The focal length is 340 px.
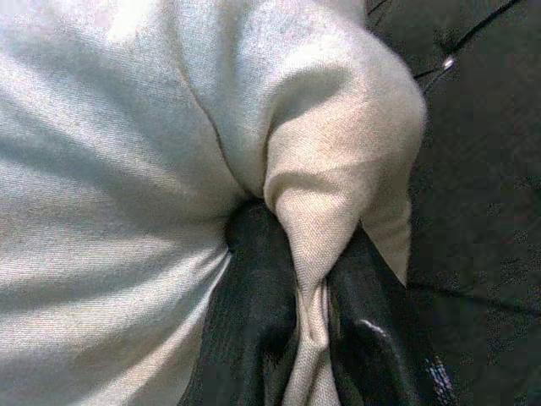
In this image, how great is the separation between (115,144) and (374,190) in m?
0.054

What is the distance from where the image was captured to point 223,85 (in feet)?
0.233

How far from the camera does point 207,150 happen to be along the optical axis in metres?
0.077

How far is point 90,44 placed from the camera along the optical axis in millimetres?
67

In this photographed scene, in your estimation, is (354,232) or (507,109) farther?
(507,109)

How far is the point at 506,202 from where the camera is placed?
199 mm

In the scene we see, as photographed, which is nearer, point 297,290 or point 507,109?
point 297,290

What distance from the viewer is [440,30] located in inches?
13.55

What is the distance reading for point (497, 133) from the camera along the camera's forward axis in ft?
0.741

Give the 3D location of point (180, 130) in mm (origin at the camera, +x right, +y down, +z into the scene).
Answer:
(-19, -14, 73)

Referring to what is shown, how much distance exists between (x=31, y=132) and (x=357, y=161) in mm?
65

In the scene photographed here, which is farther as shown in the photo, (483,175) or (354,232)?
(483,175)

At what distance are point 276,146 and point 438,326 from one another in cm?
18.5

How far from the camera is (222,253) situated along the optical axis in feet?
0.296

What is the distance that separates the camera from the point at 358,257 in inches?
2.62

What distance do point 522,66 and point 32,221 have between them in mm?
285

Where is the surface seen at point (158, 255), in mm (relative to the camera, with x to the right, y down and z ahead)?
(-27, 14, 83)

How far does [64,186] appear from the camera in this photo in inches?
2.85

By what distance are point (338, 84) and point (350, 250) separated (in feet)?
0.107

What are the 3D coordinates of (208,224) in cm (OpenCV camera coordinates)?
(-1.6, 0.7, 8.8)
